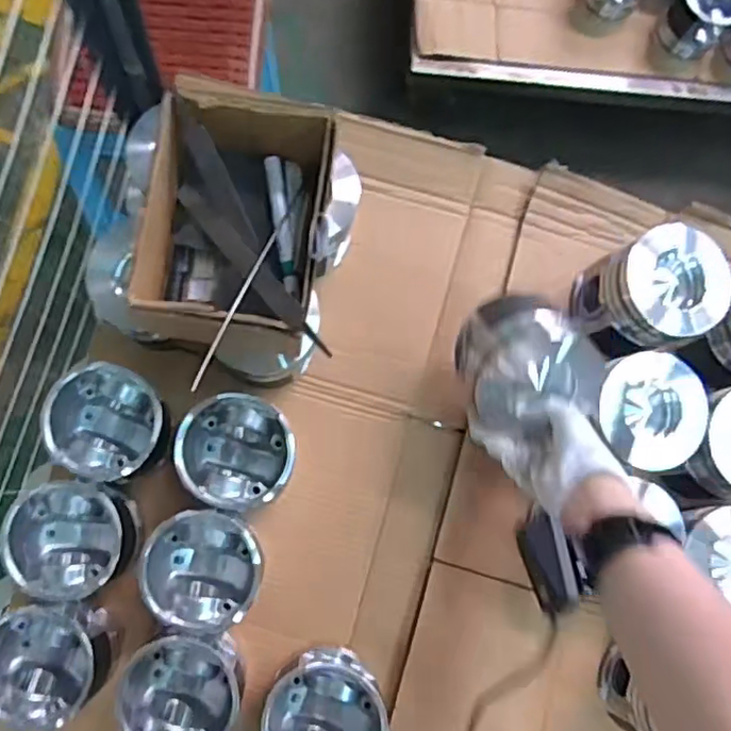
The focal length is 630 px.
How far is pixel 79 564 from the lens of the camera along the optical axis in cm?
58.0

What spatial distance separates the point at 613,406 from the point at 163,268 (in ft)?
1.468

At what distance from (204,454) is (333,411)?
153 millimetres

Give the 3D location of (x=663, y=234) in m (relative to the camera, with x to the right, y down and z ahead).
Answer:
(0.283, -0.120, 0.676)

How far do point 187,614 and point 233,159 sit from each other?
436 millimetres

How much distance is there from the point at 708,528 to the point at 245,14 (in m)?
0.869

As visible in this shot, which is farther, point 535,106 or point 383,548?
point 535,106

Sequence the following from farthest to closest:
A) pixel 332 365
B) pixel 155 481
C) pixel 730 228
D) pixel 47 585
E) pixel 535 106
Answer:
pixel 535 106 > pixel 730 228 > pixel 332 365 > pixel 155 481 > pixel 47 585

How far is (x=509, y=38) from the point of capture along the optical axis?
134.1cm

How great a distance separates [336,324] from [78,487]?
32.7 cm

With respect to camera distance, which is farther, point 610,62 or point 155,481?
point 610,62

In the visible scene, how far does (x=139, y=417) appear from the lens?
2.032ft

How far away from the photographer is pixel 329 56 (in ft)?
4.992

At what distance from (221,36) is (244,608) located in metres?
0.789

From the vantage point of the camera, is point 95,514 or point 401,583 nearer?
point 95,514

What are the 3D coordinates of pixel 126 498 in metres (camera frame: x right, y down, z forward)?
(-0.253, 0.141, 0.630)

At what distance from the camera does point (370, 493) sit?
693 millimetres

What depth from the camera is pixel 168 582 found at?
58.5 cm

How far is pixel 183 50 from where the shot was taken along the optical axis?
36.53 inches

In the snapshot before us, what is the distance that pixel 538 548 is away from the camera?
0.490 meters

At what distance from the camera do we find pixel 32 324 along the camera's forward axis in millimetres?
1075

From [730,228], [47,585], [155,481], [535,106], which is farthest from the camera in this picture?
[535,106]

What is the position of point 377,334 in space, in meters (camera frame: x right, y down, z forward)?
(0.009, -0.030, 0.728)
